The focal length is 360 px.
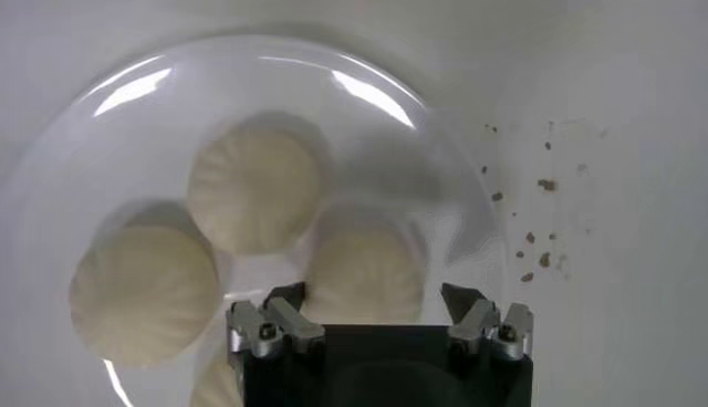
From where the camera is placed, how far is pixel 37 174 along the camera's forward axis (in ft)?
0.694

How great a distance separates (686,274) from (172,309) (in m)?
0.366

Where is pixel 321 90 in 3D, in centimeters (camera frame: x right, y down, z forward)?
(-2.4, -7.4, 23.4)

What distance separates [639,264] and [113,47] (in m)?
0.408

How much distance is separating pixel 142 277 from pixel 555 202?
0.928 ft

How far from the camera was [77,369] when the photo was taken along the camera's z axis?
225 millimetres

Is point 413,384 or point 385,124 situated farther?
point 385,124

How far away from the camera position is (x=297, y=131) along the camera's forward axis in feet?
0.789

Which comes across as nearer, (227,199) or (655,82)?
(227,199)

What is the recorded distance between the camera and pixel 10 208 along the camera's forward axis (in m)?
0.210

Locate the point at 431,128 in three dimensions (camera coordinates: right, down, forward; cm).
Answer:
(4.8, -5.0, 23.6)

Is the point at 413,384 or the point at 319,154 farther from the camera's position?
the point at 319,154

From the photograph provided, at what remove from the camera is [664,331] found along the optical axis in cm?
27.2

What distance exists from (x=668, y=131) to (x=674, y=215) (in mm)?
65

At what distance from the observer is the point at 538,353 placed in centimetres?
26.6

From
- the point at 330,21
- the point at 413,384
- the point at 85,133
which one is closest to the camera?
the point at 413,384

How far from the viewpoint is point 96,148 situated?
8.65 inches

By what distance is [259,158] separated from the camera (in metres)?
0.229

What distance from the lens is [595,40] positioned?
27.3 centimetres

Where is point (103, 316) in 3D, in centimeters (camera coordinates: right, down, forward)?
(-14.5, 6.4, 20.5)

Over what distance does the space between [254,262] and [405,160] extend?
0.400 ft

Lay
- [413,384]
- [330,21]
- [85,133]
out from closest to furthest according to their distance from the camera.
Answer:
[413,384]
[85,133]
[330,21]

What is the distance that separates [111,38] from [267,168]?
0.140 meters
